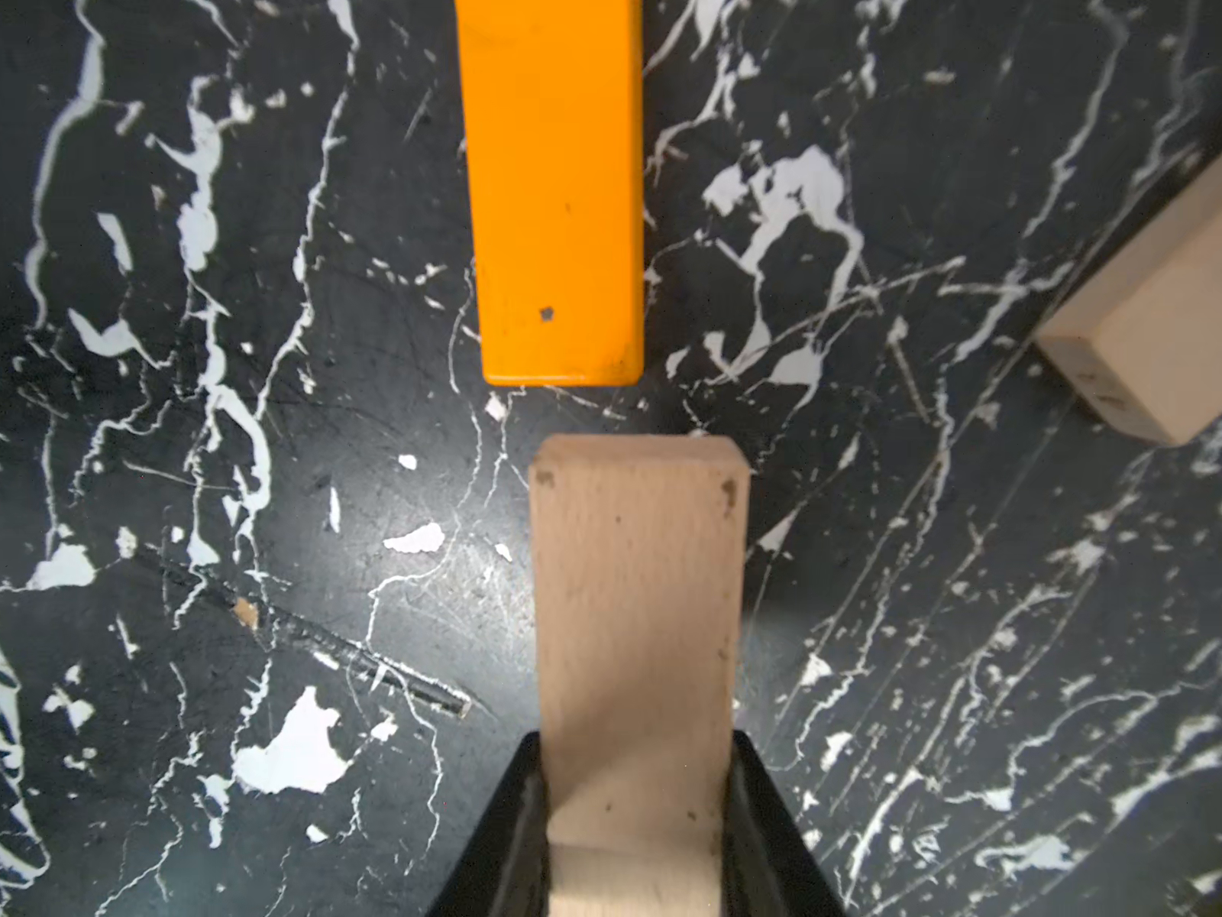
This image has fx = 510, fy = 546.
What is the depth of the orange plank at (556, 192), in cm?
8.5
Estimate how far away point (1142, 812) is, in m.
0.118
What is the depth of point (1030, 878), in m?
0.125
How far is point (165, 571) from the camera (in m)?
0.130
